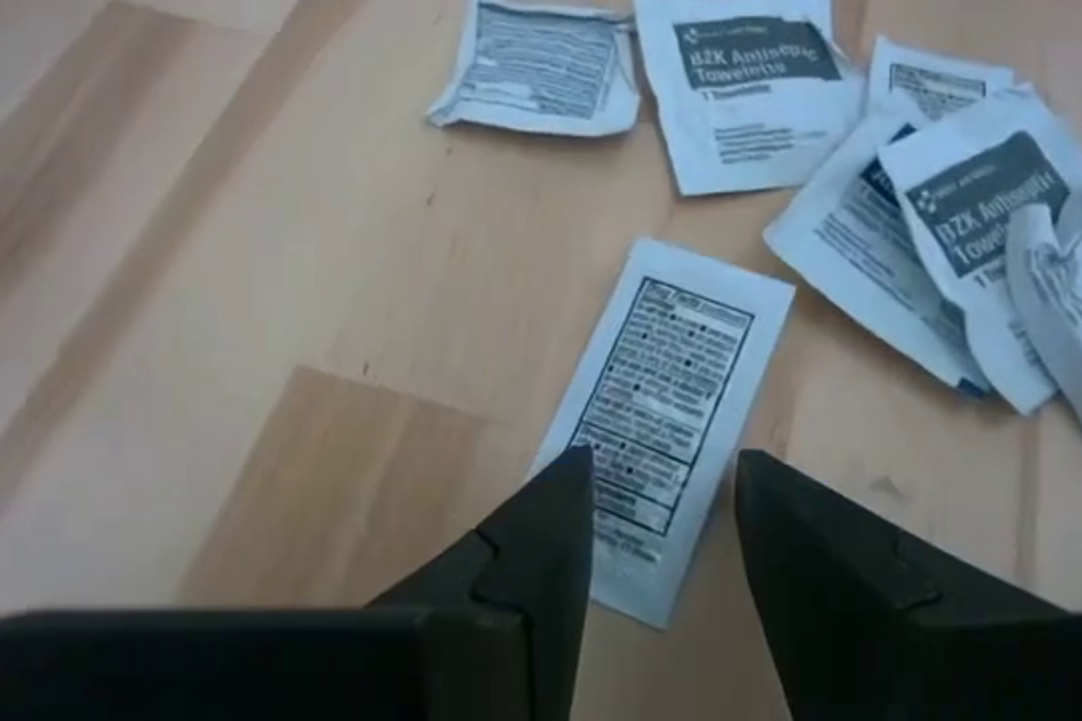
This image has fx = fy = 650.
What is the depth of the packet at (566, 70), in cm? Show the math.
Physical span ≈ 3.9 cm
Edges: (457, 62), (633, 76)
Span in the image = √((633 - 457)² + (76 - 62)²) = 177 px
Distance from the camera = focal length · physical span / span in the image = 650 · 3.9 / 177 = 14.3 cm
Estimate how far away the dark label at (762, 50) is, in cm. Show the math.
Physical span ≈ 3.4 cm
Edges: (682, 56), (826, 46)
Span in the image = √((826 - 682)² + (56 - 46)²) = 144 px
Distance from the camera = focal length · physical span / span in the image = 650 · 3.4 / 144 = 15.3 cm
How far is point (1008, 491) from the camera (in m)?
0.11
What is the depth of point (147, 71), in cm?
14.6
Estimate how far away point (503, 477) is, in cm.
10.9
